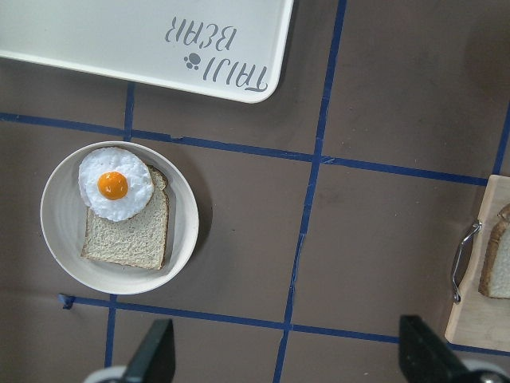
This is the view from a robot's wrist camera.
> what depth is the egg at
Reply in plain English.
It's 448 mm away.
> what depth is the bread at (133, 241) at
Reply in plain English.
It's 477 mm away.
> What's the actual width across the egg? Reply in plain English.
The egg: about 94 mm.
